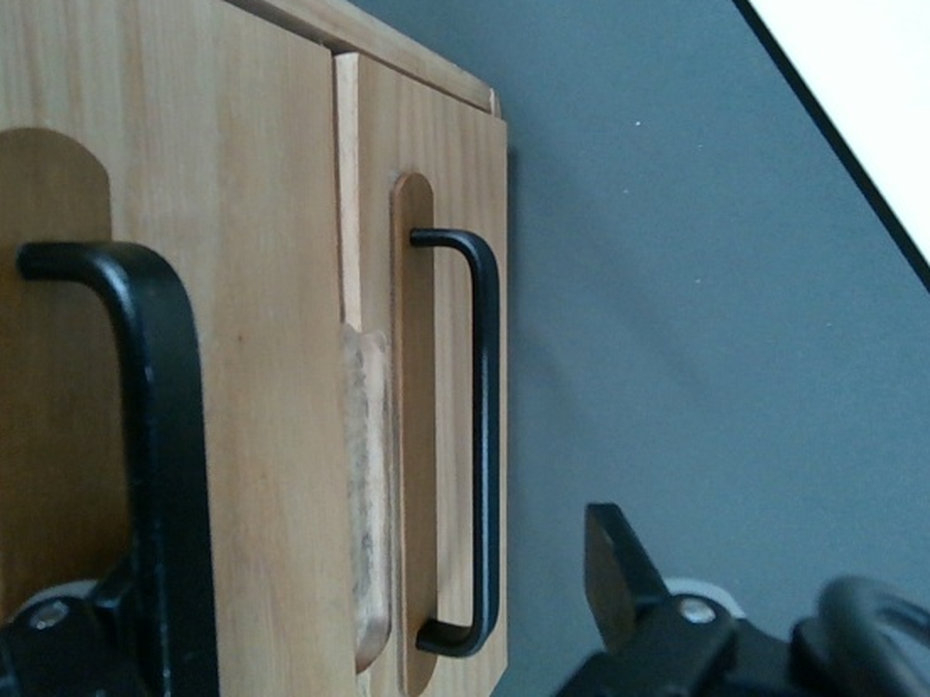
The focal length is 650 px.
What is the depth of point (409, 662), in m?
0.257
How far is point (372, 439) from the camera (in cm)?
24.2
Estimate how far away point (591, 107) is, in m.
0.346
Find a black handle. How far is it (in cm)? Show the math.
Location: (137, 284)
Edge pixels: (91, 244), (217, 656)
Span in the image = sqrt((217 - 91)^2 + (656 - 244)^2) = 431 px
True span ≈ 7.9 cm
Depth = focal length * true span / span in the image = 650 * 7.9 / 431 = 11.9 cm
